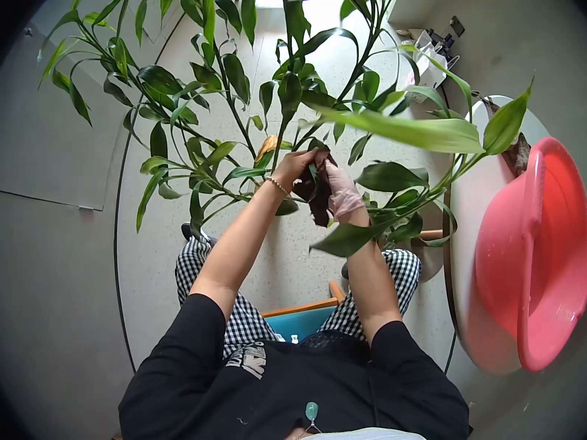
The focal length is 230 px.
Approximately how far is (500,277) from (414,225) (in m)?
0.162

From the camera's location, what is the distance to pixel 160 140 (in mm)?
416

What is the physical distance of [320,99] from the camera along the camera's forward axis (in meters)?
0.417

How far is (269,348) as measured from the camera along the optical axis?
30.2 cm

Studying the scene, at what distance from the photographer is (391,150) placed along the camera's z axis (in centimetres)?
105.4

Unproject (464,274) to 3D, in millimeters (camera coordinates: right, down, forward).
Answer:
(258, 81, 262)

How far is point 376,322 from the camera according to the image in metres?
0.329

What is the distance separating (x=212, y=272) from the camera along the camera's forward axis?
312 millimetres

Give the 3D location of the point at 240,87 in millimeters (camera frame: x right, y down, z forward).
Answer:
(-138, -336, 489)

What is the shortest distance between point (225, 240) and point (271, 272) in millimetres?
710

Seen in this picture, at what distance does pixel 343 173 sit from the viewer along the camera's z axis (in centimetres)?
42.0

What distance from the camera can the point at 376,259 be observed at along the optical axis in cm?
36.9

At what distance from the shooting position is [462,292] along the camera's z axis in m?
0.261

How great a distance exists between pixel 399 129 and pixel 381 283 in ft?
0.960

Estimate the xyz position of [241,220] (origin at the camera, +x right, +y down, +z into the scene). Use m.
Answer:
(-0.083, 0.001, 0.354)
